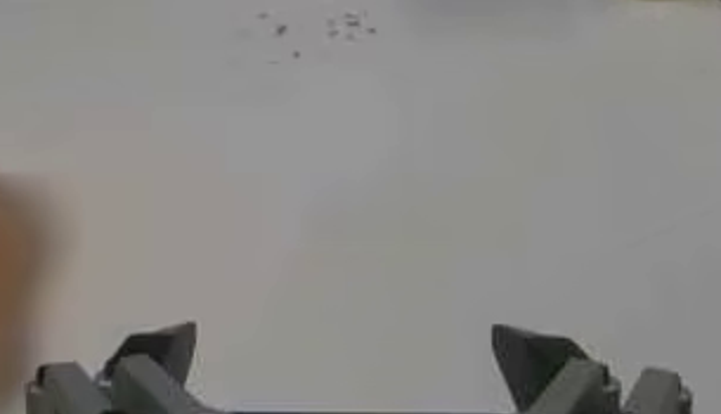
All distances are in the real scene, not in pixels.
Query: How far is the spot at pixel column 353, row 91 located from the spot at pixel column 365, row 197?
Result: 11.3 cm
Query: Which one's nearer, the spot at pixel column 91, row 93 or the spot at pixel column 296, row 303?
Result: The spot at pixel column 296, row 303
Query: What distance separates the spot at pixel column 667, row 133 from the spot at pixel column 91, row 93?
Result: 38.0 cm
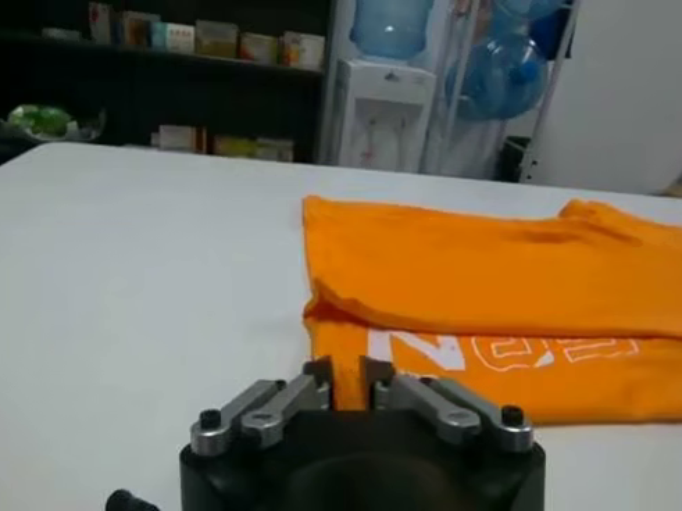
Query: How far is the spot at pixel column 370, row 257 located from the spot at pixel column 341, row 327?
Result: 11.1 cm
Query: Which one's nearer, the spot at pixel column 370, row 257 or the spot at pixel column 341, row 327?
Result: The spot at pixel column 341, row 327
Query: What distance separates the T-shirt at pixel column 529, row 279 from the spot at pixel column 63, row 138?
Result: 167.1 cm
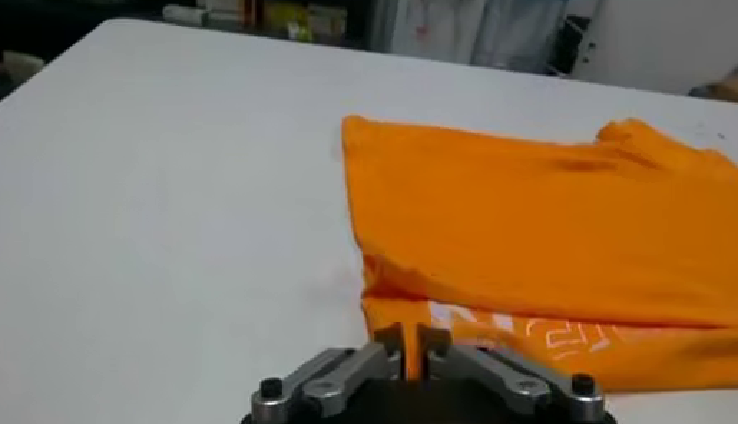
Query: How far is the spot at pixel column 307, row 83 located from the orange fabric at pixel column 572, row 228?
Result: 34.7 cm
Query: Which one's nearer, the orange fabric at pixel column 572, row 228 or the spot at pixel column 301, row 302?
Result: The spot at pixel column 301, row 302
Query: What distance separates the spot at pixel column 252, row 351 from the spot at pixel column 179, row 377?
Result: 3.9 cm
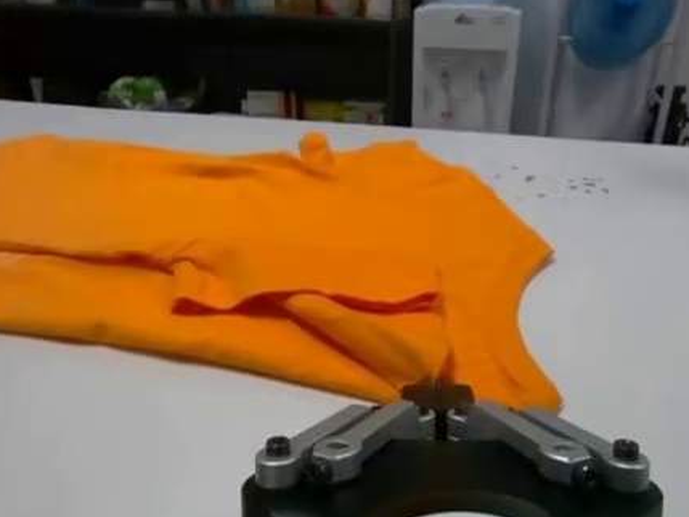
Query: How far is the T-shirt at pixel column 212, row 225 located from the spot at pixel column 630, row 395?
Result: 30.3 cm
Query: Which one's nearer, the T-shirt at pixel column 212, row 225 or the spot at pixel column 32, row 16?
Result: The T-shirt at pixel column 212, row 225
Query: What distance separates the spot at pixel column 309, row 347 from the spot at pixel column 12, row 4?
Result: 227.8 cm
